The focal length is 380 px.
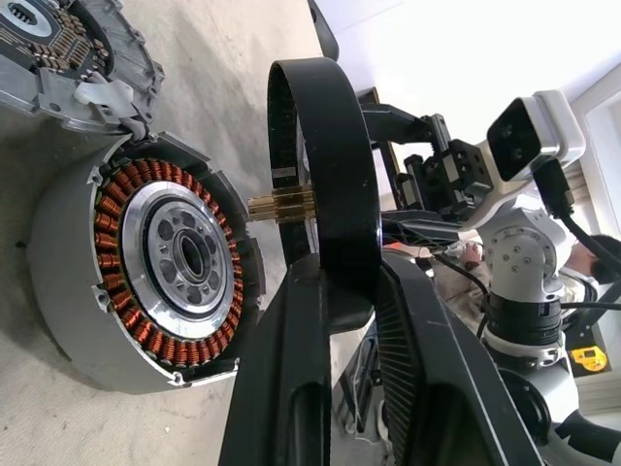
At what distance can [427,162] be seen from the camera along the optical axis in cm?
25.8

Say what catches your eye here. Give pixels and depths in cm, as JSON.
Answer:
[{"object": "rotor", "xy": [324, 145], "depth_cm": 8.6}]

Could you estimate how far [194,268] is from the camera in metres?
0.150

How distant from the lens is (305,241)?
0.200 metres

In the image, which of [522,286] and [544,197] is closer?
[544,197]

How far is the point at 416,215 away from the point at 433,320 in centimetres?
16.2

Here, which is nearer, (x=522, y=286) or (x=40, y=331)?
(x=40, y=331)

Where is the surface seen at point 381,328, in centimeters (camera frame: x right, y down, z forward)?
(1.5, 2.0, 8.2)

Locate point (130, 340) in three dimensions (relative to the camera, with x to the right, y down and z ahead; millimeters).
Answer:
(-51, 29, 105)

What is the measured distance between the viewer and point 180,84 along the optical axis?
0.713 ft

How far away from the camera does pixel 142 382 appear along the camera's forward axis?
0.118 m

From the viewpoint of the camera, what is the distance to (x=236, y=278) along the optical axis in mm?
174

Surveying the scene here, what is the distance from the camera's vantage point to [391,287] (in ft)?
0.253

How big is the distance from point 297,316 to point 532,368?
0.313 metres

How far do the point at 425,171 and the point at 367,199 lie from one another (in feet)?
0.609

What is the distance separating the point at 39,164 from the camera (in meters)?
0.123

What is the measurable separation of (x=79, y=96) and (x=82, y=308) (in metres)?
0.061

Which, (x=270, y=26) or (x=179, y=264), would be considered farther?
(x=270, y=26)
